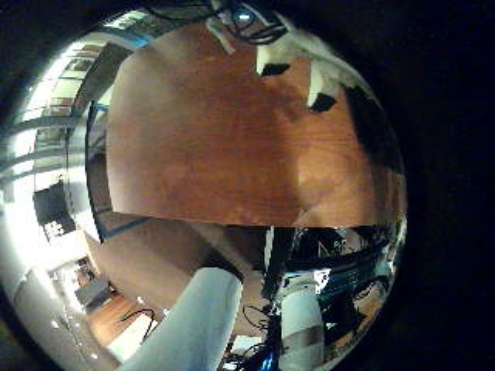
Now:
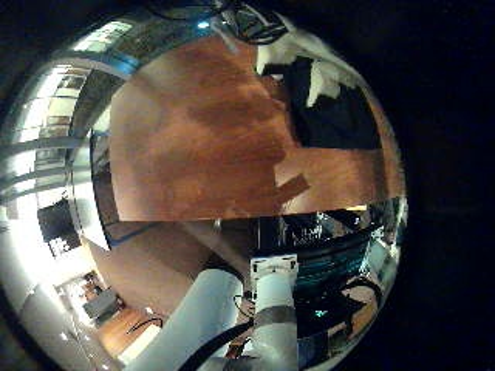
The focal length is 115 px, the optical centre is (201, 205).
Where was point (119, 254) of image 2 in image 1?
[114, 242]
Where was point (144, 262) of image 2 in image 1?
[139, 252]
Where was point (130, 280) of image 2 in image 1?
[123, 269]
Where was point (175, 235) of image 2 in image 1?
[174, 228]
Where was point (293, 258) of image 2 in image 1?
[325, 273]
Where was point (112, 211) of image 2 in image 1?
[108, 196]
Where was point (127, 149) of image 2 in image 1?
[130, 116]
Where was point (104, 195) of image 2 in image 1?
[101, 179]
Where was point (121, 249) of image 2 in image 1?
[115, 237]
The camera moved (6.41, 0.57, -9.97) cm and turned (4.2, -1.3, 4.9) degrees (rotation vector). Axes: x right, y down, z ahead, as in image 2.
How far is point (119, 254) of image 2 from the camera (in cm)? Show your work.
Same point in image 1: (114, 242)
Lens distortion: too large to triangulate
Depth: about 205.4 cm
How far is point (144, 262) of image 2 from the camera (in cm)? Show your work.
Same point in image 1: (139, 252)
Lens distortion: too large to triangulate
Depth: about 169.4 cm
